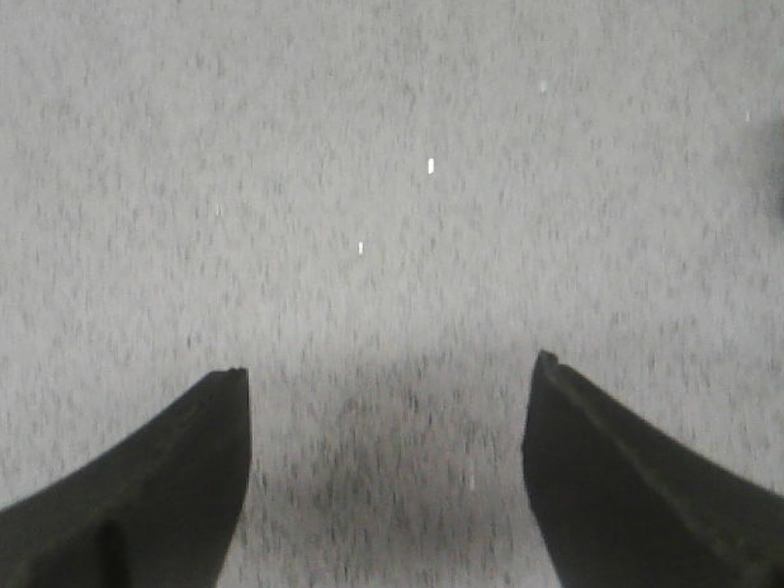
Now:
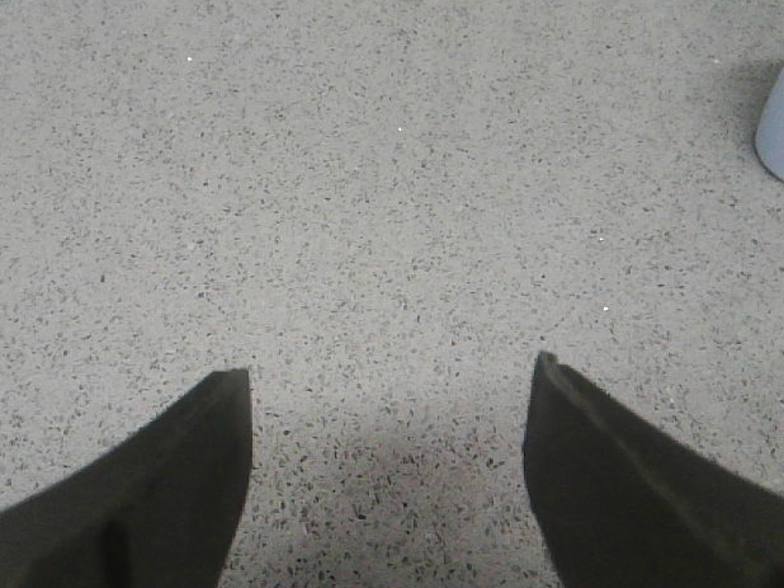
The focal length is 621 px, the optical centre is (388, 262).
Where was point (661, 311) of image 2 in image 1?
[686, 413]
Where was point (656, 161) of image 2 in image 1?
[681, 235]
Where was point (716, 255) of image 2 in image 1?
[744, 346]
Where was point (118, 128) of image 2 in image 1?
[107, 206]
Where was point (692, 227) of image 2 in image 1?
[719, 314]
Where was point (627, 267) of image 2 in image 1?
[650, 361]
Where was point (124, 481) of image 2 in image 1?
on the gripper
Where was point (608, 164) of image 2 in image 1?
[629, 239]
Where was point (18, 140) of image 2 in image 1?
[1, 222]
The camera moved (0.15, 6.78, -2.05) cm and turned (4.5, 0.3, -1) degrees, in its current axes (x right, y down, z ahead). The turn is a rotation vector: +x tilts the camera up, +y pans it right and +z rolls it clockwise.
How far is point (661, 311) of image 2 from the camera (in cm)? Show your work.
Match in image 1: (686, 413)
Lens distortion: small
Corrected for the turn = (686, 413) rotated by (-4.5, -0.3, 1) degrees = (686, 471)
Shift in y = 471 − 311 = 160 px
Pixels from centre = 471 − 262 = 209 px
Depth = (focal length × move down − pixels from centre × move ahead) / shift = (621 × 6.78 − 209 × (-2.05)) / 160 = (4210.38 − (-428.45)) / 160 = 4638.83 / 160 = 29.0 cm
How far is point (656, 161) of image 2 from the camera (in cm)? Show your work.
Match in image 1: (681, 235)
Lens distortion: small
Corrected for the turn = (681, 235) rotated by (-4.5, -0.3, 1) degrees = (677, 289)
Shift in y = 289 − 161 = 128 px
Pixels from centre = 289 − 262 = 27 px
Depth = (focal length × move down − pixels from centre × move ahead) / shift = (621 × 6.78 − 27 × (-2.05)) / 128 = (4210.38 − (-55.35)) / 128 = 4265.73 / 128 = 33.3 cm
